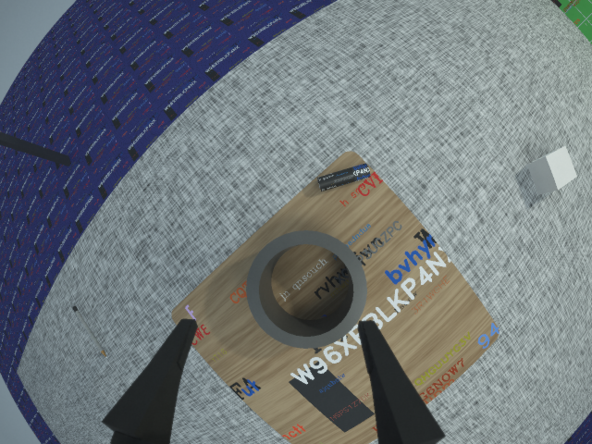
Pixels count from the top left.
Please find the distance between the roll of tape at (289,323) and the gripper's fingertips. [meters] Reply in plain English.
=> Straight-line range from the fingertips to the roll of tape at (289,323): 0.117 m.
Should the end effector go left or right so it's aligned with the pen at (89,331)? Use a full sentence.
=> To center on the pen at (89,331), the arm must translate left.
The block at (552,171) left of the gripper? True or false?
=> False.
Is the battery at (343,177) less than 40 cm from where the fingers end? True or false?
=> True.
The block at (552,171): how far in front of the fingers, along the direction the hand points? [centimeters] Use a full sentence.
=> In the gripper's forward direction, the gap from the tips to the block at (552,171) measures 11.1 cm.
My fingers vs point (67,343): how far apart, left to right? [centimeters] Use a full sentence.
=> The left-right offset of point (67,343) with respect to the end effector is 37.6 cm to the left.
